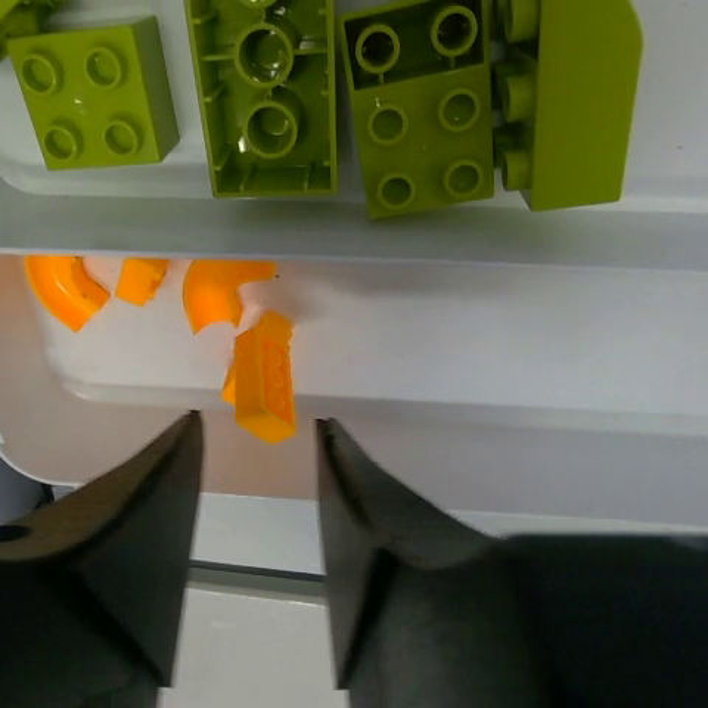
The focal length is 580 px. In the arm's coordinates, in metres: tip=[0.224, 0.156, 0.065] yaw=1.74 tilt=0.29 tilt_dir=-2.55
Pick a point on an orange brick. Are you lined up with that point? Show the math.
Orange brick: at (261, 387)
Spot straight below the gripper: (276, 350)
Error right in the image ≈ -0.003 m
Error up in the image ≈ -0.004 m
Image right, in the arm's axes = (cos(yaw), sin(yaw)) = (cos(1.74), sin(1.74)) = (-0.168, 0.986)
Image up, in the arm's axes = (-sin(yaw), cos(yaw)) = (-0.986, -0.168)
Move = error right × image right + error up × image up = -0.003 × (-0.168, 0.986) + (-0.004) × (-0.986, -0.168) = (0.004, -0.002) m
New position = tip + move = (0.224, 0.156) + (0.004, -0.002) = (0.228, 0.154) m
Length of the move = √(0.004² + (-0.002)²) = 0.004 m
Lined up (within 0.02 m)? 0.004 < 0.02, so yes
